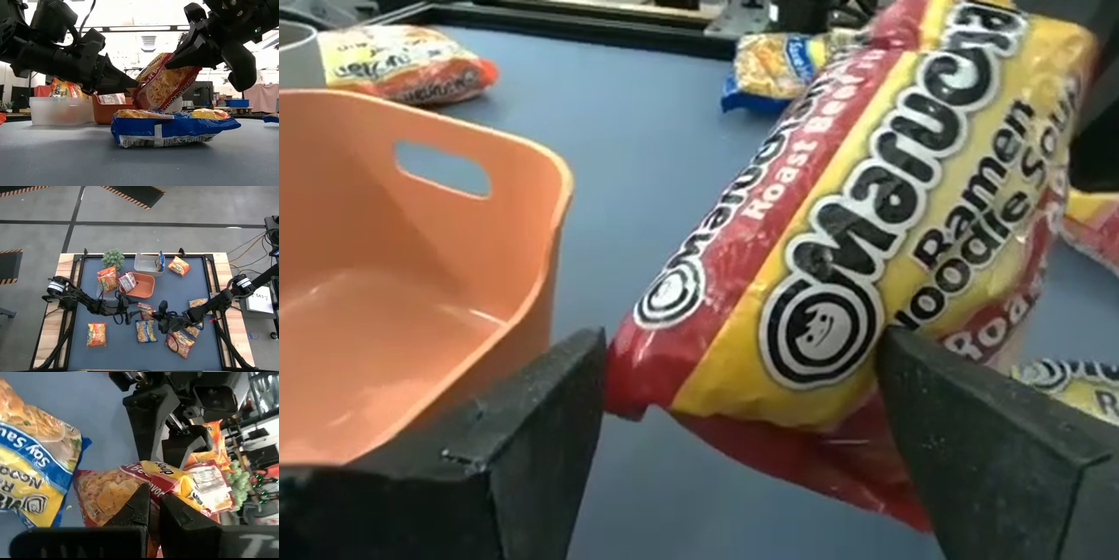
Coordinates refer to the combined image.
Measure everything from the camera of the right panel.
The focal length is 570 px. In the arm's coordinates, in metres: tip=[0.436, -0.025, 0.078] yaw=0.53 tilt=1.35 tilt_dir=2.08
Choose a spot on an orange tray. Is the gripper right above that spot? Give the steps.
Orange tray: pixel (323, 282)
Where the gripper would land: (744, 350)
Error right in the image ≈ -0.158 m
Error up in the image ≈ 0.106 m
Image right, in the arm's axes = (cos(yaw), sin(yaw)) = (cos(0.53), sin(0.53)) = (0.863, 0.506)
Image up, in the arm's axes = (-sin(yaw), cos(yaw)) = (-0.506, 0.863)
Move = error right × image right + error up × image up = -0.158 × (0.863, 0.506) + 0.106 × (-0.506, 0.863) = (-0.190, 0.012) m
Target = tip + move = (0.436, -0.025) + (-0.190, 0.012) = (0.246, -0.013) m
Distance to move = √((-0.190)² + 0.012²) = 0.190 m
Lined up (within 0.02 m)? 0.190 ≥ 0.02, so no
